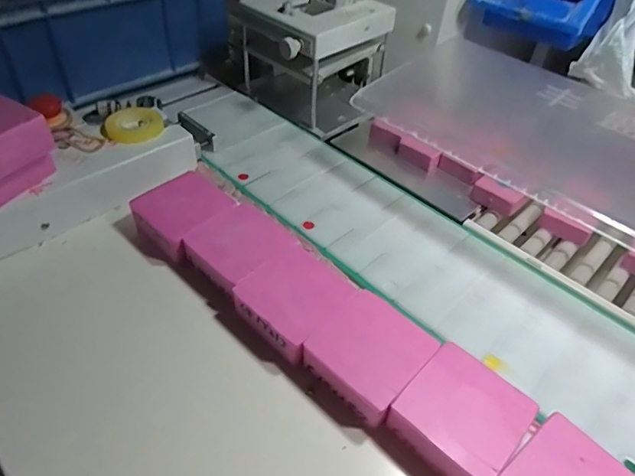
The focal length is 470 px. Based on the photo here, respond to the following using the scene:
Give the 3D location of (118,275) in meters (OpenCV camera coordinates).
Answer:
(-0.190, 0.036, 0.450)

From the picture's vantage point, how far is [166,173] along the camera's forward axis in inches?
17.99

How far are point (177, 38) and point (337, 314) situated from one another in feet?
1.48

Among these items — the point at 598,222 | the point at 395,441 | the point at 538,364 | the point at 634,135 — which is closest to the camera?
the point at 395,441

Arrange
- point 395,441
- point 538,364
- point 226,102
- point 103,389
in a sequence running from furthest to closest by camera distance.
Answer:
point 226,102
point 103,389
point 538,364
point 395,441

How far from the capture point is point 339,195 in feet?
1.50

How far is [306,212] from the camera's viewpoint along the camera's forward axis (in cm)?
44.2

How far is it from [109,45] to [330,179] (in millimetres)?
313

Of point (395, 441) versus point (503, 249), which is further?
point (503, 249)

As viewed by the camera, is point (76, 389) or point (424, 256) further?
point (76, 389)

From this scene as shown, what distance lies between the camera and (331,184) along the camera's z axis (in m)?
0.47

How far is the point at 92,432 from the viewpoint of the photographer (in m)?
0.51

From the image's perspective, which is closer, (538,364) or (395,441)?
(395,441)

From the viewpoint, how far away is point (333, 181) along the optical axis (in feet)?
1.56

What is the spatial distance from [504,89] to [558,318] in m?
0.25

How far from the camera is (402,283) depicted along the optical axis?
38.3 cm

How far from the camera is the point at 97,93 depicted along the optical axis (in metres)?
0.55

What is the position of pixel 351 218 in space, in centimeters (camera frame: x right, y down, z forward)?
(3.1, -1.8, 43.3)

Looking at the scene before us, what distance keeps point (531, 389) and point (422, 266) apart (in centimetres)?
12.3

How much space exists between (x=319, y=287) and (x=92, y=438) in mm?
354

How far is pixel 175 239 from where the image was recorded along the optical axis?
379 mm

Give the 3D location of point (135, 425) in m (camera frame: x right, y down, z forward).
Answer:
(-0.214, 0.220, 0.550)

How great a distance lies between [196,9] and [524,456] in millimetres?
589
